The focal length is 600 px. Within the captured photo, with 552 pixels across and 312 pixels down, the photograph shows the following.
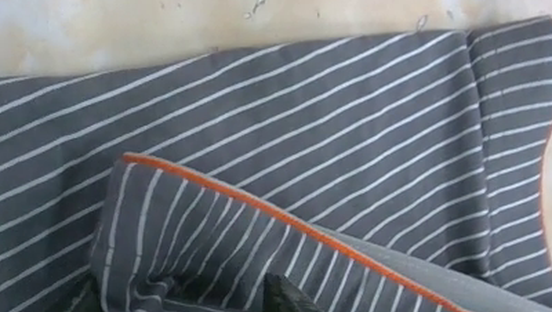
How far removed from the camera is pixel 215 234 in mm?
145

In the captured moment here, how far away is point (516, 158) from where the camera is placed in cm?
21.4

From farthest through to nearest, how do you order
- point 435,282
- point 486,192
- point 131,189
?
point 486,192 → point 435,282 → point 131,189

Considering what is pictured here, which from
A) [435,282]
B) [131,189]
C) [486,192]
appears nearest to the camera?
[131,189]

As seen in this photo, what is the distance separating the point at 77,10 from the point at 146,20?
0.062ft

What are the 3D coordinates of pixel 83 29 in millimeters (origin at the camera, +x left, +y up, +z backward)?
(51, 33, -154)

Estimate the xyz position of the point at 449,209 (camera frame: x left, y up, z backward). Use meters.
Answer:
(-0.056, -0.018, -0.206)

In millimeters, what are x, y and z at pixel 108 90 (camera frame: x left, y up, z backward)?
(43, 17, -148)

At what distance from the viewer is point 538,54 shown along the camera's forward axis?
0.690ft

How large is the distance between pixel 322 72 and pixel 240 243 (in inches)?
2.42

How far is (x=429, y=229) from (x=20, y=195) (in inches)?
5.16

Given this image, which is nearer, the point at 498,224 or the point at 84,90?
the point at 84,90

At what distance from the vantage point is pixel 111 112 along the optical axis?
14.7 centimetres

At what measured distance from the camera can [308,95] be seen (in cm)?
18.0

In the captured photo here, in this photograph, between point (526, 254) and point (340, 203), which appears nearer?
point (340, 203)

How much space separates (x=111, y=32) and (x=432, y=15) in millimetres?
112

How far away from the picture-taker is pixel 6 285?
0.132 m

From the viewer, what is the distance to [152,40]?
0.163m

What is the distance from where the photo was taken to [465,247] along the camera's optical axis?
0.206m

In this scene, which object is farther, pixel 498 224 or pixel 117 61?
pixel 498 224

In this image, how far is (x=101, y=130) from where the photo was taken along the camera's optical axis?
0.146 metres

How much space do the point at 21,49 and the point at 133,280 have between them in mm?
65

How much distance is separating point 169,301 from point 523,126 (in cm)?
13.5
